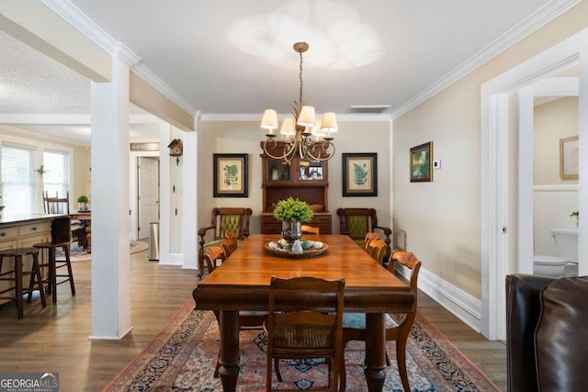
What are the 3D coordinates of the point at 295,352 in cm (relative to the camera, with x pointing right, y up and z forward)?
(1, -80, 155)

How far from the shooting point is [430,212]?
3.67 metres

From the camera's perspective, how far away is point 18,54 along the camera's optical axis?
9.20ft

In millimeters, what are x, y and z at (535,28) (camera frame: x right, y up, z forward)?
(1692, 1180, 2119)

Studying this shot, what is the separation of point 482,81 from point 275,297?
8.63ft

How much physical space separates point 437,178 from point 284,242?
2.06 meters

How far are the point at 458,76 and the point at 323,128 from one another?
1653 mm

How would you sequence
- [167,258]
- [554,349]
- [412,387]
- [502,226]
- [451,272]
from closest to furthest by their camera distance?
[554,349], [412,387], [502,226], [451,272], [167,258]

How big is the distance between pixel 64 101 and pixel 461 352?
18.3 feet

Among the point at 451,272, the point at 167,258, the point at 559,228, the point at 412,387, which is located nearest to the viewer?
the point at 412,387

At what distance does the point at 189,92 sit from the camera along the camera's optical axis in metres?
3.76

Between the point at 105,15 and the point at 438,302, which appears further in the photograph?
the point at 438,302

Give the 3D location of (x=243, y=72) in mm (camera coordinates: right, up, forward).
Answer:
(-519, 1262, 3072)

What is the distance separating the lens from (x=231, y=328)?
1642 millimetres

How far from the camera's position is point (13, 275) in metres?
3.35

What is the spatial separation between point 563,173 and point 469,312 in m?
2.66

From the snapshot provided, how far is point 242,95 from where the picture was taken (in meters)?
3.84

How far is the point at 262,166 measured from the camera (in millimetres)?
4840

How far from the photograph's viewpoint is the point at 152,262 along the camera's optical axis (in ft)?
17.1

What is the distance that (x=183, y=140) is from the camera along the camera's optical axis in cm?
486

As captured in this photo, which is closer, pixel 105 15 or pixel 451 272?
pixel 105 15

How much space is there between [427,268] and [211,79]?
340cm

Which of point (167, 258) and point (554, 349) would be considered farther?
point (167, 258)
